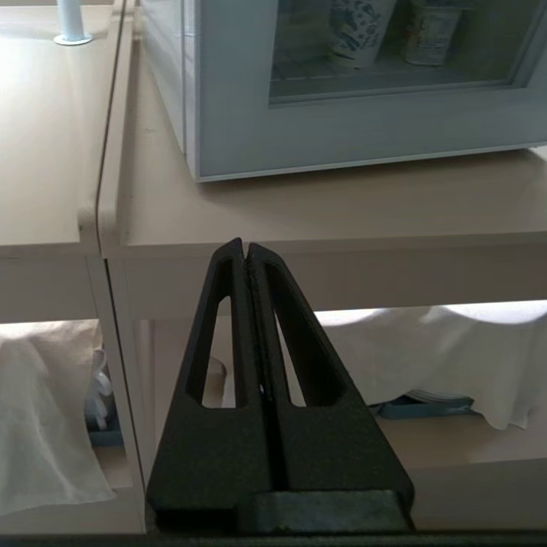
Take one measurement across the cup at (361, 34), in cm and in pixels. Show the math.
Actual size ≈ 5.5 cm
Edge pixels: (330, 34), (384, 34)
Apparent size = 384 - 330 = 54 px
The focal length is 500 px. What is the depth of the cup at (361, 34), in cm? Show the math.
Distance = focal length × actual size / apparent size = 500 × 5.5 / 54 = 50.9 cm
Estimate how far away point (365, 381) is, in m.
0.74
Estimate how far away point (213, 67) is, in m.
0.38
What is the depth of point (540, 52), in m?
0.43
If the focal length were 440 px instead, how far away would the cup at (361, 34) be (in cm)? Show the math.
Distance = focal length × actual size / apparent size = 440 × 5.5 / 54 = 44.8 cm
